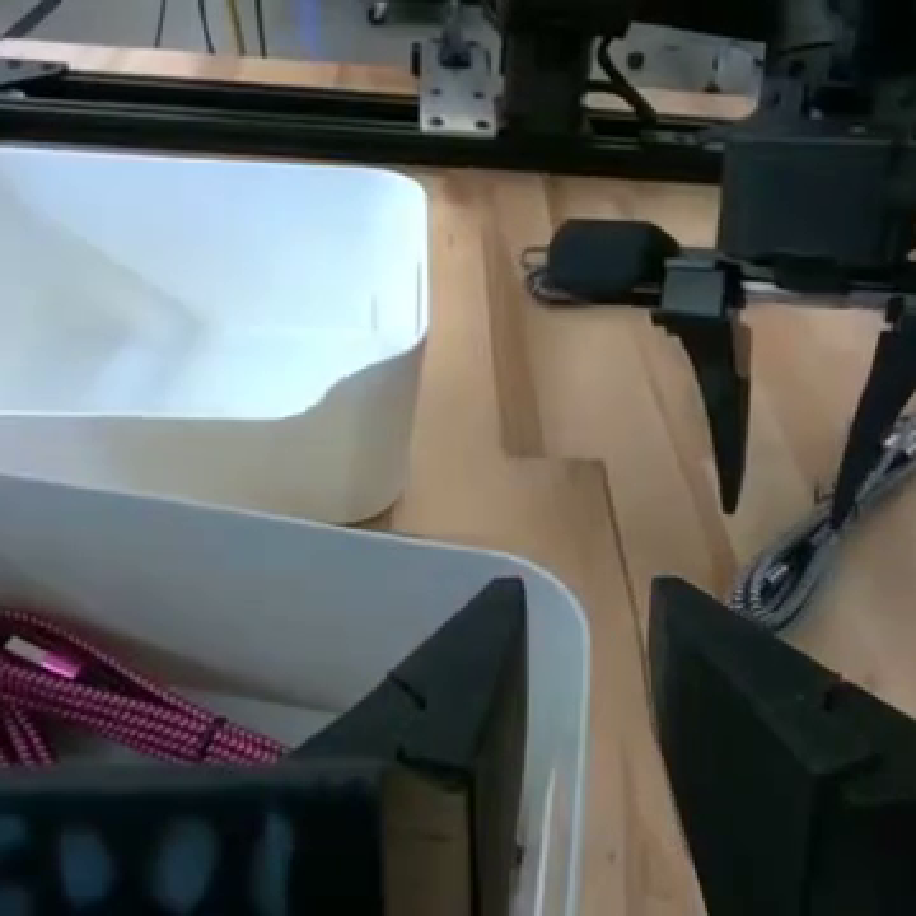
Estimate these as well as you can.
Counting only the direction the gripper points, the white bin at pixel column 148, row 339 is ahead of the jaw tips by 28.1cm.
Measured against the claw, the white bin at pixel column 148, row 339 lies left.
